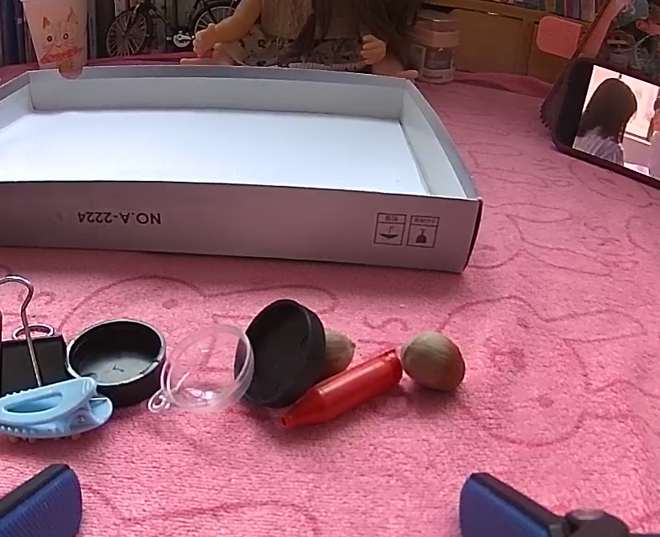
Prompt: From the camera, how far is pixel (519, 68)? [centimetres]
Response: Approximately 62cm.

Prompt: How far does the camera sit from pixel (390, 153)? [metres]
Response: Roughly 0.39m.

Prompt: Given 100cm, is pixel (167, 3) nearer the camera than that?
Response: yes

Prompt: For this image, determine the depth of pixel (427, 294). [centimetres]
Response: 25cm or so.

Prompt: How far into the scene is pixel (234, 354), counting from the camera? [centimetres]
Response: Its depth is about 20cm.

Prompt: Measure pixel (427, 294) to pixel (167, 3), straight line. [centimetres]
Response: I'd say 54cm.

